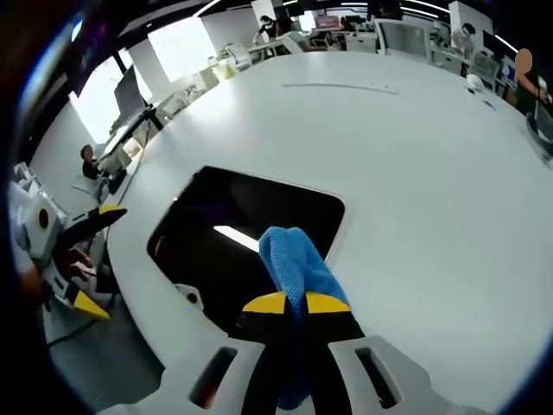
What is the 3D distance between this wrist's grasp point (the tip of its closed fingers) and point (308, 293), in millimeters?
25

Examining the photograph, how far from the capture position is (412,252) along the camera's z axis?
5.09 inches

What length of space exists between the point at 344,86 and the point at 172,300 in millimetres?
494

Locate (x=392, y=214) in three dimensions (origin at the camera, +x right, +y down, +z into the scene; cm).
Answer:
(9.9, 0.3, 15.3)

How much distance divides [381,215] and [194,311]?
0.676 ft

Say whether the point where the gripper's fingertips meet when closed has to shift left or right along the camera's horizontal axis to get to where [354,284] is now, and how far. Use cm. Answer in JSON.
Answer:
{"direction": "right", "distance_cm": 4.2}

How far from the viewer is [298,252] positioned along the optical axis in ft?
0.396

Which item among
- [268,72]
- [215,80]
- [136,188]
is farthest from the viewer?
[215,80]

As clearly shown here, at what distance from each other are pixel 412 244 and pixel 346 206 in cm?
7.3

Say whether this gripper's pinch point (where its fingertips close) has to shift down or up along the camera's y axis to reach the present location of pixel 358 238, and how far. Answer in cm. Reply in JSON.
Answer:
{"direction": "up", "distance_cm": 3.2}

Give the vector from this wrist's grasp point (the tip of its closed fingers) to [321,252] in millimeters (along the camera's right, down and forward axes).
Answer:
(17, -22, 20)

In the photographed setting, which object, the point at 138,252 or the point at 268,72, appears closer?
the point at 138,252

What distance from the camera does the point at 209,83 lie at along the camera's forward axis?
324.8cm

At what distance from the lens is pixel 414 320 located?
100 millimetres

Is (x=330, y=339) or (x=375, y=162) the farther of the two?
(x=375, y=162)

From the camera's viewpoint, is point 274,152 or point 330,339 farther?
point 274,152

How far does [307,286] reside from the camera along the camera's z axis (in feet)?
0.360

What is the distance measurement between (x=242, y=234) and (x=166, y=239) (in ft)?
0.395

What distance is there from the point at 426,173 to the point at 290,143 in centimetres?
18.5

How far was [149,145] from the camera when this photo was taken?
475 millimetres

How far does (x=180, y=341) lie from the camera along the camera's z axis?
129 mm

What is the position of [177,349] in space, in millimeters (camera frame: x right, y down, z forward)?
(-117, 146, 124)

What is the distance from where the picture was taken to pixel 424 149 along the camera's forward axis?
18.5cm

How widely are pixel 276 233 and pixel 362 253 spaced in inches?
2.96

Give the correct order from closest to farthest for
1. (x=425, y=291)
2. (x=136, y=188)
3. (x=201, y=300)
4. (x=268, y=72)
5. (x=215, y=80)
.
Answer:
1. (x=425, y=291)
2. (x=201, y=300)
3. (x=136, y=188)
4. (x=268, y=72)
5. (x=215, y=80)

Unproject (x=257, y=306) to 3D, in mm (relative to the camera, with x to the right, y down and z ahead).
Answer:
(-16, 49, 85)

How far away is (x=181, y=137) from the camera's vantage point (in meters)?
0.392
